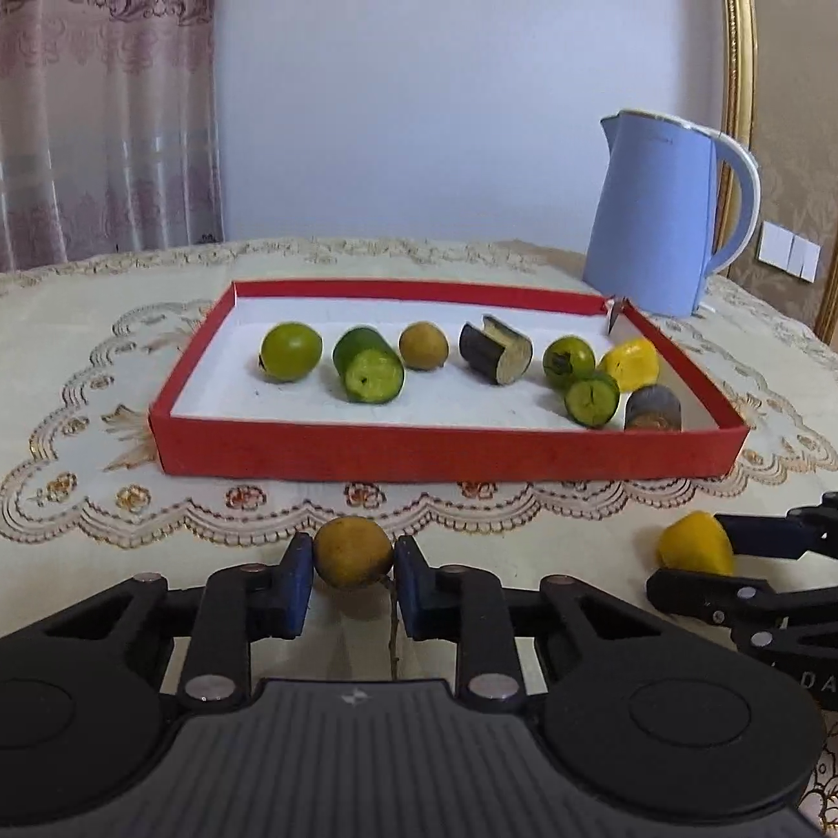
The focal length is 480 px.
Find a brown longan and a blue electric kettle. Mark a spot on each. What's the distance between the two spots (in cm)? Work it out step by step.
Brown longan: pixel (421, 347), depth ≈ 28.7 cm
Blue electric kettle: pixel (660, 212), depth ≈ 40.8 cm
Difference across the image ≈ 34.5 cm
Depth difference = 40.8 − 28.7 = 12.1 cm
Total distance = √(difference across the image² + depth difference²) = √(34.5² + 12.1²) = 36.6 cm
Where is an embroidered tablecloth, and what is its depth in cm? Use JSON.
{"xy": [0, 400], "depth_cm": 26.8}
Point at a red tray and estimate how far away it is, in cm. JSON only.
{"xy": [448, 453], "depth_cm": 20.4}
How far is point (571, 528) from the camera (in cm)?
19.7
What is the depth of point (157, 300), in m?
0.412
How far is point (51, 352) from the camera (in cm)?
32.9
